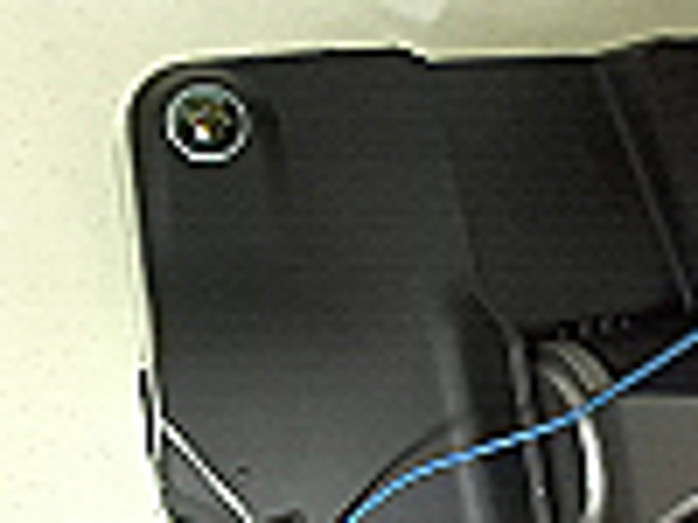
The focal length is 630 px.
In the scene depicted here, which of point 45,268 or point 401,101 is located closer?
point 401,101

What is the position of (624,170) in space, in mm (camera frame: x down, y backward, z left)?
(-77, -523, -234)

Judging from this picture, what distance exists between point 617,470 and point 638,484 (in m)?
0.013

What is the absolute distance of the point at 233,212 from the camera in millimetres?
431

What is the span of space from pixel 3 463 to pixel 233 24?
1.707 feet

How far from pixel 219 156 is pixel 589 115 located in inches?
12.54

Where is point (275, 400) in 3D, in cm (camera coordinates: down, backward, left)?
(8.9, -40.5, 4.6)

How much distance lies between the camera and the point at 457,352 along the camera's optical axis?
0.418 meters

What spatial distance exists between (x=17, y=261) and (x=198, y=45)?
300 mm

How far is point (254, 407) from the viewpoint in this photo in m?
0.403

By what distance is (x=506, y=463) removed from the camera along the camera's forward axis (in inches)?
14.92

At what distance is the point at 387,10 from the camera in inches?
31.25

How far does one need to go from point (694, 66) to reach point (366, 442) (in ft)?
1.378

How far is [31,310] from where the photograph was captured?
66.4cm

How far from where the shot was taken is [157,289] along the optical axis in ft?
1.358

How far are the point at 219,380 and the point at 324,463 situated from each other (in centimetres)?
8.4

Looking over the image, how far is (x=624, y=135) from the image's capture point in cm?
53.2

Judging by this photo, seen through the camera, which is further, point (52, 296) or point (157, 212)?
point (52, 296)

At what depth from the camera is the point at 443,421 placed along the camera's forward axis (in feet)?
1.328

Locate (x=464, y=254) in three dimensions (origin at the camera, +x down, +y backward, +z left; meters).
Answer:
(-0.005, -0.442, -0.081)

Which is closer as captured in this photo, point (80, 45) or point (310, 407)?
point (310, 407)
